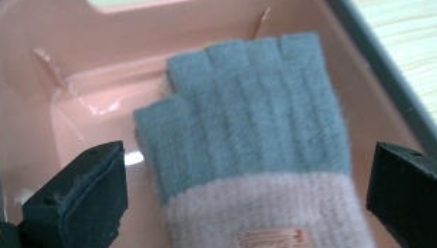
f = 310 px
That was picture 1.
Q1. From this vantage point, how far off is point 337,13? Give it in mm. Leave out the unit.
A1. 190

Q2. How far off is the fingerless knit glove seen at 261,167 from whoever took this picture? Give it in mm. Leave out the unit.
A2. 159

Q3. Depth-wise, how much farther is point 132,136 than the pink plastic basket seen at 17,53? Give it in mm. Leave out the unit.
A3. 39

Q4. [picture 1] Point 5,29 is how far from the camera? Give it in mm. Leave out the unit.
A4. 171

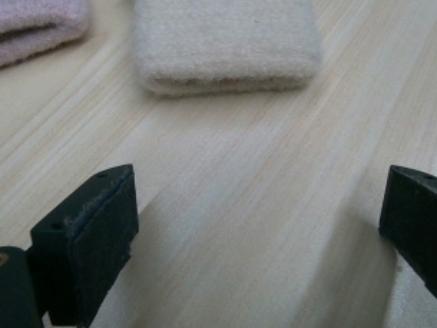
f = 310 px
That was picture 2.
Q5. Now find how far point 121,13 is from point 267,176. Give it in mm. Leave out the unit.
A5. 113

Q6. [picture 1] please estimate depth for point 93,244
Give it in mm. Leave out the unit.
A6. 72

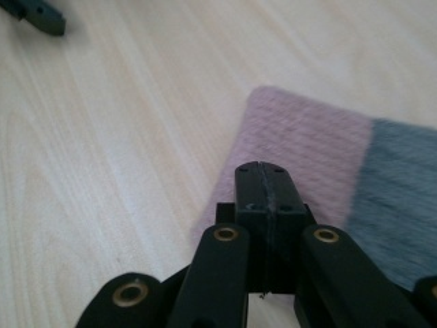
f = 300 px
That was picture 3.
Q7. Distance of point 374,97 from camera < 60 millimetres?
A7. No.

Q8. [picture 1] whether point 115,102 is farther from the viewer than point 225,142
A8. Yes.

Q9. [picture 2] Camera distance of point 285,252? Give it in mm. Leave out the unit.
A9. 99

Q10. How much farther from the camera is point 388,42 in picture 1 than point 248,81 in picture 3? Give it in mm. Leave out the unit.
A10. 144

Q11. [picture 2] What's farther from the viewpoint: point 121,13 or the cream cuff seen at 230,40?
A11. point 121,13

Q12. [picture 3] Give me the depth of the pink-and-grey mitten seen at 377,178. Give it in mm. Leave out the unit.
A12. 130

